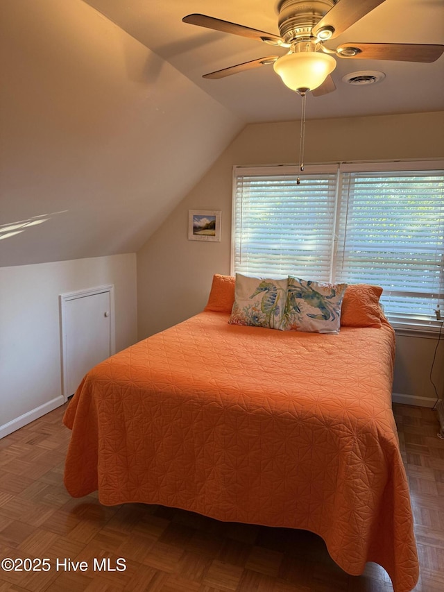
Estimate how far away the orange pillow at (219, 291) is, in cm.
330.7
